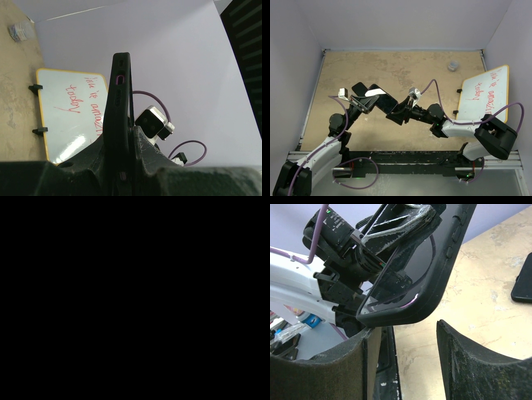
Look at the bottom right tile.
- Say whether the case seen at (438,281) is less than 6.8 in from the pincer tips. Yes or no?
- Yes.
